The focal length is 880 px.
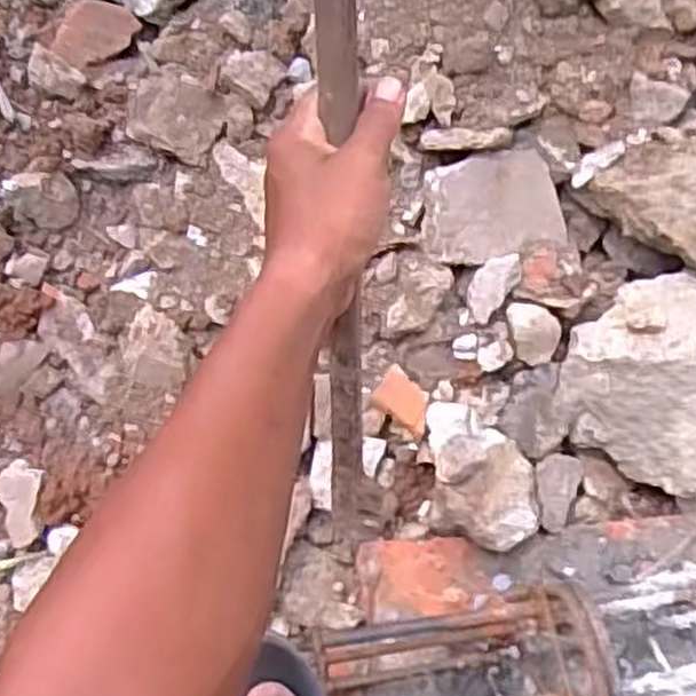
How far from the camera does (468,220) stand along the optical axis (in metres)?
0.830

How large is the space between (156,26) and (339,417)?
1.546ft

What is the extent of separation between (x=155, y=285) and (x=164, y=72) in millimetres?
202

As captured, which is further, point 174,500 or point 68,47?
point 68,47

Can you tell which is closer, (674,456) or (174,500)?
(174,500)

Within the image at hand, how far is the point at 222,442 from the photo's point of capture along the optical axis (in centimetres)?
37.2

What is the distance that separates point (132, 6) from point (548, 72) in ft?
1.308

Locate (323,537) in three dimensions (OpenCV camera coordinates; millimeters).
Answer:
(-23, 172, 802)

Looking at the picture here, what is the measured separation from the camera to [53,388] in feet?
2.578

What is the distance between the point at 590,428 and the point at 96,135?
531 mm

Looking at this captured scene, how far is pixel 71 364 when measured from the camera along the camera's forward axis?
79.7 centimetres

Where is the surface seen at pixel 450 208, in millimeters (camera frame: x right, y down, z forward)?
(95, -130, 826)

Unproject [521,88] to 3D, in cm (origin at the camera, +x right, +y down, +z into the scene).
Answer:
(15.8, -23.8, 81.2)

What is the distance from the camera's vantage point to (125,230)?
0.827m

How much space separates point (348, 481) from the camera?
0.624 meters

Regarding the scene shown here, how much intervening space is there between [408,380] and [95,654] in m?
0.547

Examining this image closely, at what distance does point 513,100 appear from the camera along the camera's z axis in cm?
81.1

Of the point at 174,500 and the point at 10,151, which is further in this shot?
the point at 10,151

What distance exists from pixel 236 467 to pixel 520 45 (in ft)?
1.927

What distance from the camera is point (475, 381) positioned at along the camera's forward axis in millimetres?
844

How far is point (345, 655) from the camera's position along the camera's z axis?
664mm
